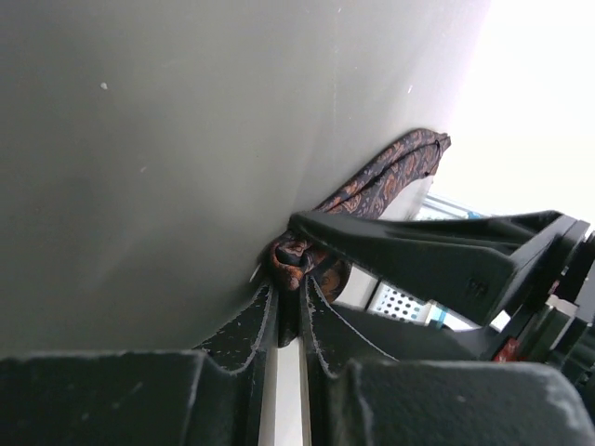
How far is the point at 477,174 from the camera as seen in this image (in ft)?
2.567

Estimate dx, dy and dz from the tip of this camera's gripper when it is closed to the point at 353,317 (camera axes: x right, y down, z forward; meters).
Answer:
(0.027, 0.017, 0.001)

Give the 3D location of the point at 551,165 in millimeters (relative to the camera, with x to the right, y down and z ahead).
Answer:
(480, -114, 679)

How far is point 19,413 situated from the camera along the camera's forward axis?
0.031 metres

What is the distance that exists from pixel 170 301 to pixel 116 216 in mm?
34

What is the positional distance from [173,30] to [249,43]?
2.4 centimetres

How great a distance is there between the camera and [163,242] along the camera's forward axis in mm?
82

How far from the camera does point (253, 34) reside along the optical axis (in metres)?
0.082

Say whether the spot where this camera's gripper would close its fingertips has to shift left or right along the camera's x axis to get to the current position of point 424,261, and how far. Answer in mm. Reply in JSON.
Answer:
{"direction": "right", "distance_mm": 44}

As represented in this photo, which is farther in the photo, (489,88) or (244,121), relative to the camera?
(489,88)

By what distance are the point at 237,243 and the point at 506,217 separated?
11.9 cm

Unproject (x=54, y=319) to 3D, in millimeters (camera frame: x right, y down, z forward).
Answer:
(-43, 16, 64)

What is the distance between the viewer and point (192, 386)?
3.2cm

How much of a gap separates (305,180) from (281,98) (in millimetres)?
46

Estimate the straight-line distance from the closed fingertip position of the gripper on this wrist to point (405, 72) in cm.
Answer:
15.6

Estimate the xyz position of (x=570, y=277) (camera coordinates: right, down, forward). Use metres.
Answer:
(0.111, 0.021, 0.146)

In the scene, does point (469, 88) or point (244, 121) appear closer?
point (244, 121)

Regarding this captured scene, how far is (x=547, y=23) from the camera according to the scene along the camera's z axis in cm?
52.1

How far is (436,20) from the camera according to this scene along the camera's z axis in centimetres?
24.5

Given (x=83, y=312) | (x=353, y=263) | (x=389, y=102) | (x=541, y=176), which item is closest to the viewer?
(x=83, y=312)

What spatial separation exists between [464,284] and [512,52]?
0.621 metres

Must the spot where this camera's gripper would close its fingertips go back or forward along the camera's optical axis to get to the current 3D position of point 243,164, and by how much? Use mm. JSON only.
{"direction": "back", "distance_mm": 49}

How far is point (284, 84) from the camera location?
0.103 meters

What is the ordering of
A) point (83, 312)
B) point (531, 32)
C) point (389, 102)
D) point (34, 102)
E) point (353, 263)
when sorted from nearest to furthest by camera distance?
1. point (34, 102)
2. point (83, 312)
3. point (353, 263)
4. point (389, 102)
5. point (531, 32)

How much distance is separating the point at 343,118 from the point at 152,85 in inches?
4.15

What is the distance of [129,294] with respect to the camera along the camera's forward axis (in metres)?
0.078

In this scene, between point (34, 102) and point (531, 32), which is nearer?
point (34, 102)
